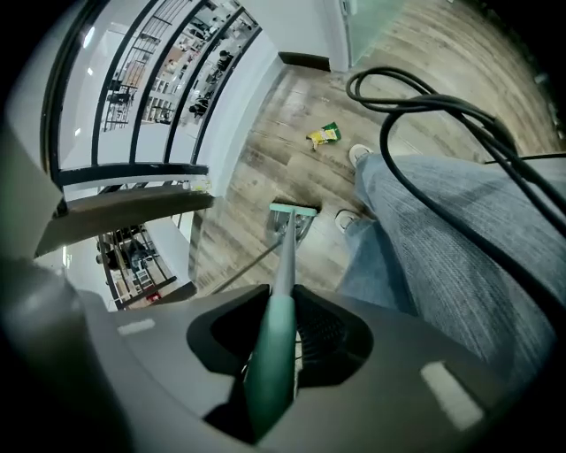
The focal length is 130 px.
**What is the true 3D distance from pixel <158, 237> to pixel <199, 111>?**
290.7 cm

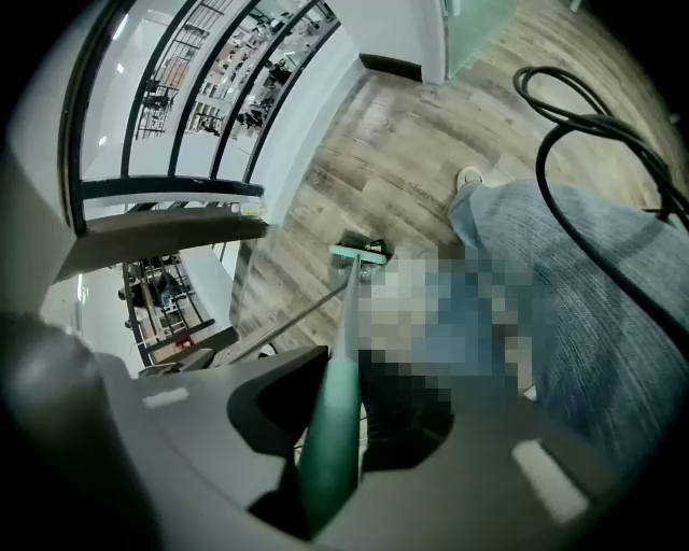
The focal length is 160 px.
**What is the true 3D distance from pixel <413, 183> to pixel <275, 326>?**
135.5 cm

